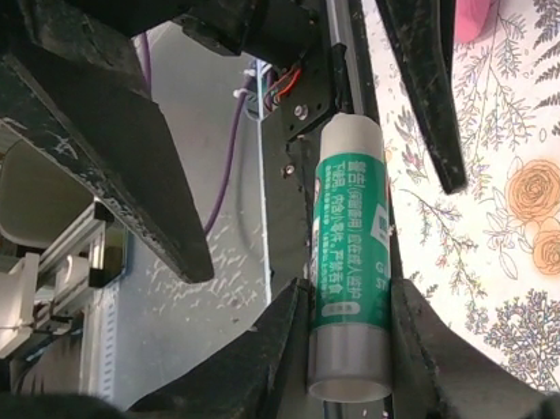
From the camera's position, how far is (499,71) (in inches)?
15.35

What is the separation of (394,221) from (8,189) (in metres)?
1.470

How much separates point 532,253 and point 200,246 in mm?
240

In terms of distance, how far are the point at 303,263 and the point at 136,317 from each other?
0.333 m

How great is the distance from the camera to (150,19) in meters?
0.177

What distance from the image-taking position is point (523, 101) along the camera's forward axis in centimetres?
36.8

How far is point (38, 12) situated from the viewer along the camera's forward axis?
0.146 m

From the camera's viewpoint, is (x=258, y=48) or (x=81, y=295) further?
(x=81, y=295)

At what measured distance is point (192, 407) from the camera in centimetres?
7.1

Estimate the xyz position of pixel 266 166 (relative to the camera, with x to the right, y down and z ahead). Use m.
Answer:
(-0.012, -0.042, 0.593)

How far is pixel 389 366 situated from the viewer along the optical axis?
0.126 metres

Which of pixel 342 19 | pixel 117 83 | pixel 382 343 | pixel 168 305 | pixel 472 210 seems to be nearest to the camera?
pixel 382 343

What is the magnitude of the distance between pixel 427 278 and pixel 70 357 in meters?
0.715

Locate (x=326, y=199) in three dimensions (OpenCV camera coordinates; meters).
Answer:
(0.012, -0.003, 0.150)

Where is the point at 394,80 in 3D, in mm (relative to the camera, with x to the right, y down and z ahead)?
(94, -105, 476)

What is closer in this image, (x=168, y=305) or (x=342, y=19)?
(x=342, y=19)

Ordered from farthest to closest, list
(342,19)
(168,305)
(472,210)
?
1. (168,305)
2. (342,19)
3. (472,210)

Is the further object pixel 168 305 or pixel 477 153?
pixel 168 305

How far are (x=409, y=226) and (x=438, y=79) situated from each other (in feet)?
1.011

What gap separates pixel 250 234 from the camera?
59.1cm

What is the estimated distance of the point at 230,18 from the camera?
0.505 m

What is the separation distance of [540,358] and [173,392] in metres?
0.293

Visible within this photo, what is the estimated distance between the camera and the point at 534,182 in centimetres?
34.8
